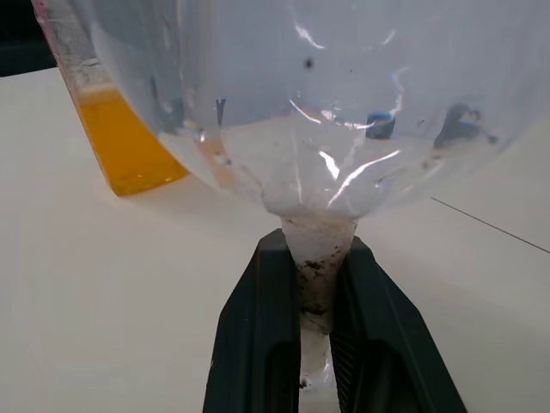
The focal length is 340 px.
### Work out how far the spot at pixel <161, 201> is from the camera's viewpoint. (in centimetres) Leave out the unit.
22.7

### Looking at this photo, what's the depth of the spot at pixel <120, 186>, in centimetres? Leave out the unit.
22.4

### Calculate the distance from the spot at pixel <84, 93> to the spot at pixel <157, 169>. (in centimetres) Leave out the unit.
6.2

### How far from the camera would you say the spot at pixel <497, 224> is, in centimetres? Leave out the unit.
19.9

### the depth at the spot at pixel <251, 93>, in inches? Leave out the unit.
2.7

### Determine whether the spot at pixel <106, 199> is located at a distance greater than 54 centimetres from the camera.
No

